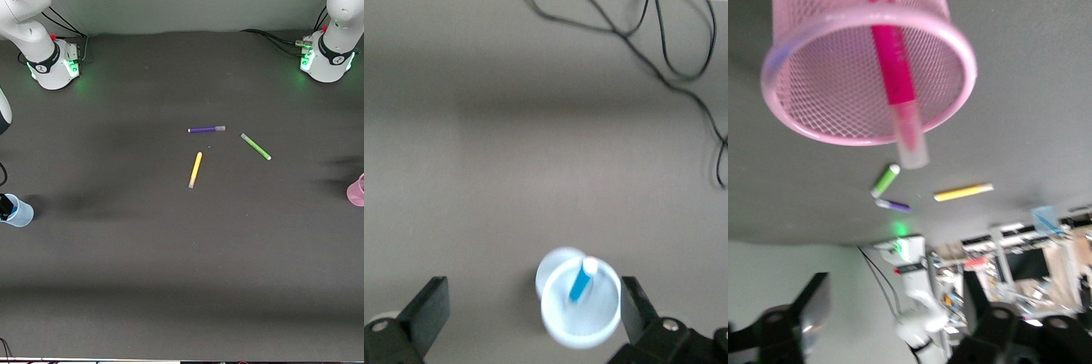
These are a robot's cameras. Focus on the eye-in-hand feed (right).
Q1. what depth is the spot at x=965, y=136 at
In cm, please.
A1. Looks like 40.0 cm.

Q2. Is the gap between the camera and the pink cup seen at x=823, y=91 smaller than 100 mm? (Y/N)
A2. N

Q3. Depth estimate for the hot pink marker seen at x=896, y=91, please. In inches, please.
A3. Depth: 5.2 in.

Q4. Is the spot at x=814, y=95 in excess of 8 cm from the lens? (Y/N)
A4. Y

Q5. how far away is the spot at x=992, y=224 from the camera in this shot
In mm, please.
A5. 1274 mm from the camera.

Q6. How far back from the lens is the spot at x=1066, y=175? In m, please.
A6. 0.685 m from the camera.

